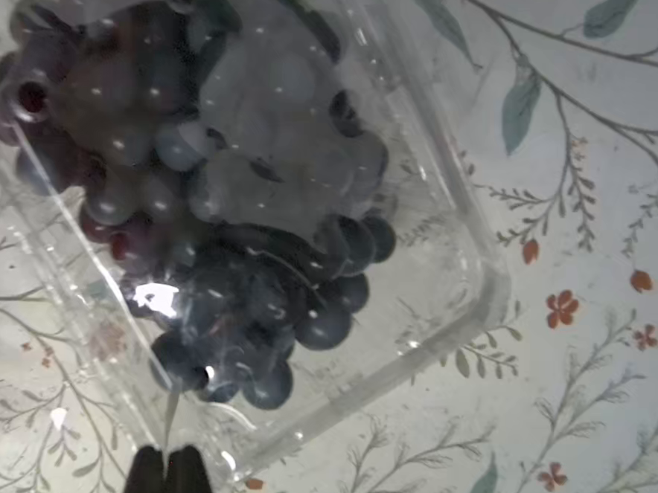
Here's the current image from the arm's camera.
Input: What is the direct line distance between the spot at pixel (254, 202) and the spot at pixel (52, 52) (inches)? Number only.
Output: 2.8
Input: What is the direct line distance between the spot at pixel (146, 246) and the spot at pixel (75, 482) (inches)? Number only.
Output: 5.3
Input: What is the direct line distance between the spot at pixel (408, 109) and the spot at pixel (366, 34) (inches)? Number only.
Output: 1.4
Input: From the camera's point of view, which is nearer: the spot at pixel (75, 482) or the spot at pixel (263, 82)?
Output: spot at pixel (263, 82)
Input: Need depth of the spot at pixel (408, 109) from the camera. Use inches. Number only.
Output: 9.0
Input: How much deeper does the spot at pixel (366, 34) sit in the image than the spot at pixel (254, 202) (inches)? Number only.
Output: 2.7
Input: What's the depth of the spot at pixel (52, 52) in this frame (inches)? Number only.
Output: 4.8
